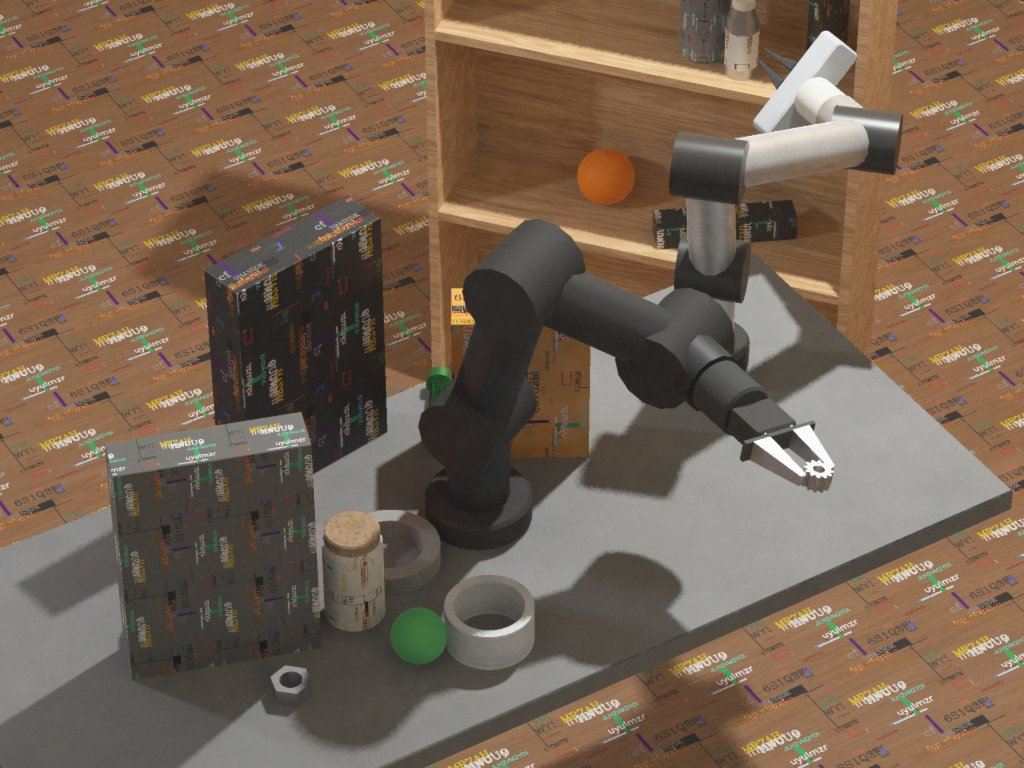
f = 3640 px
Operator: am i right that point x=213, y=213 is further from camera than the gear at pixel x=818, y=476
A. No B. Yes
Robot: B
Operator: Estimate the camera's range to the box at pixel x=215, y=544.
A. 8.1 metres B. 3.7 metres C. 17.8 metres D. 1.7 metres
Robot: B
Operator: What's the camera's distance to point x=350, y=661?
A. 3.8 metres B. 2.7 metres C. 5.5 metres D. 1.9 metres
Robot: A
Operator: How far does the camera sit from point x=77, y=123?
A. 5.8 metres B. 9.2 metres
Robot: A
